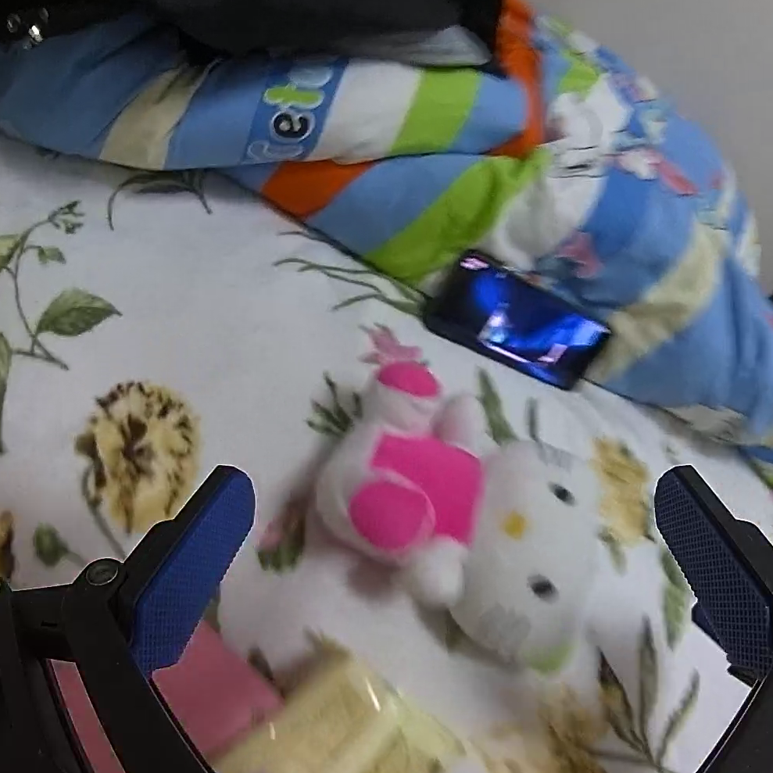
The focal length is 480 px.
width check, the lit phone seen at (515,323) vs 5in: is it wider no
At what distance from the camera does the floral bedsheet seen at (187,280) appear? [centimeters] 29.1cm.
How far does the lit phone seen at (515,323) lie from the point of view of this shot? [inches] Maybe 15.5in.
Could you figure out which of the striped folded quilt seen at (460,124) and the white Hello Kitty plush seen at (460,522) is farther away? The striped folded quilt is more distant.
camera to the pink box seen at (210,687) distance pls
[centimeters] The depth is 13.8cm.
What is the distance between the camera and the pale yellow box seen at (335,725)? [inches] Approximately 6.0in.
